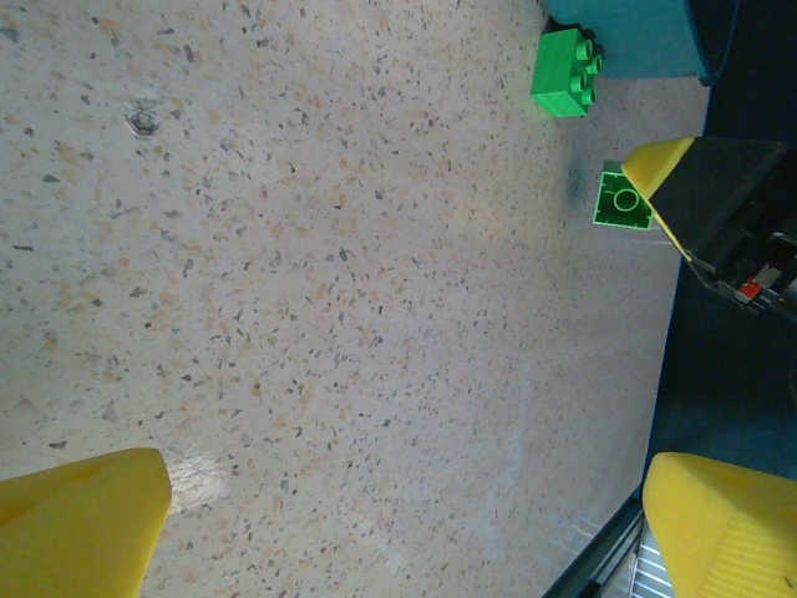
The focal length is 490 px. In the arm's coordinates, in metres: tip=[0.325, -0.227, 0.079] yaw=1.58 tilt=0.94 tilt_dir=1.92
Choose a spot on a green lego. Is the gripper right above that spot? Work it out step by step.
Green lego: pixel (568, 65)
Where the gripper would land: (214, 391)
Gap right in the picture ≈ 0.183 m
Gap up in the picture ≈ 0.117 m
Picture right, in the arm's axes = (cos(yaw), sin(yaw)) = (cos(1.58), sin(1.58)) = (-0.009, 1.000)
Picture up, in the arm's axes = (-sin(yaw), cos(yaw)) = (-1.000, -0.009)
Move = gap right × picture right + gap up × picture up = 0.183 × (-0.009, 1.000) + 0.117 × (-1.000, -0.009) = (-0.119, 0.182) m
Goal = tip + move = (0.325, -0.227) + (-0.119, 0.182) = (0.206, -0.045) m
Distance to move = √((-0.119)² + 0.182²) = 0.217 m
Lined up (within 0.02 m)? 0.217 ≥ 0.02, so no
